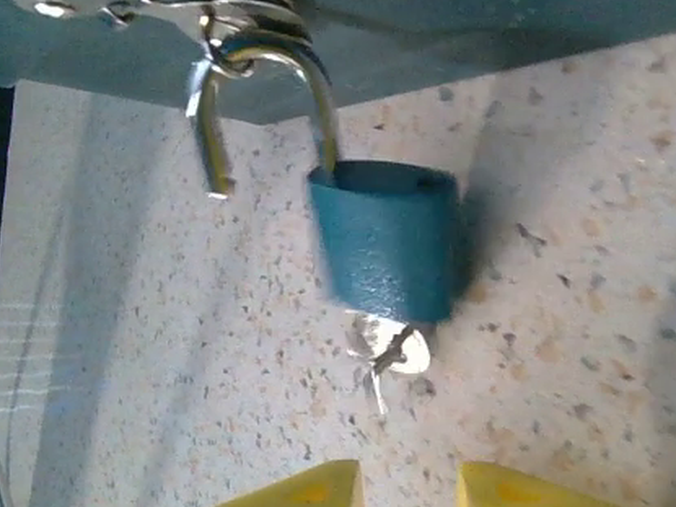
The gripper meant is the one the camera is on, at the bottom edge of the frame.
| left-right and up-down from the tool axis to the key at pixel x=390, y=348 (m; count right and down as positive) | [-0.003, 0.000] |
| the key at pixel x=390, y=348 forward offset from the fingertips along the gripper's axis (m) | 0.037 |
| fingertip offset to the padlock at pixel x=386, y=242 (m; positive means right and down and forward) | [-0.003, -0.032, 0.018] |
